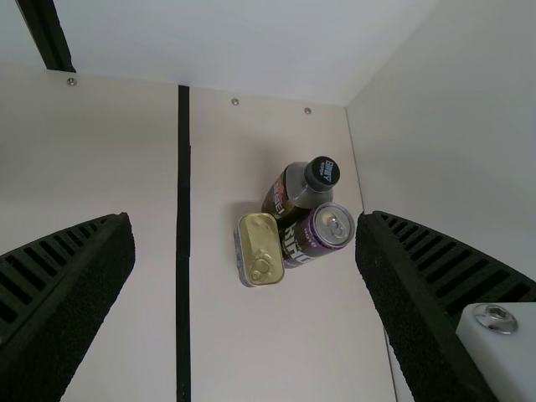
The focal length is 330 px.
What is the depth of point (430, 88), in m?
0.45
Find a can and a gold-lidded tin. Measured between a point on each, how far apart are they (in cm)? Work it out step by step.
Can: at (327, 229), depth: about 37.8 cm
Gold-lidded tin: at (257, 246), depth: about 45.1 cm
Difference in the image plane: about 8.7 cm
Depth difference = 45.1 - 37.8 = 7.3 cm
Total distance = sqrt(difference in the image plane^2 + depth difference^2) = sqrt(8.7^2 + 7.3^2) = 11.4 cm
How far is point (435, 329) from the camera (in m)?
0.07
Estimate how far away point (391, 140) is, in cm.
52.5
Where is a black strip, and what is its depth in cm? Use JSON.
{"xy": [39, 14], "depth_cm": 41.1}
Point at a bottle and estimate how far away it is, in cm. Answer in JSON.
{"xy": [304, 184], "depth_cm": 40.3}
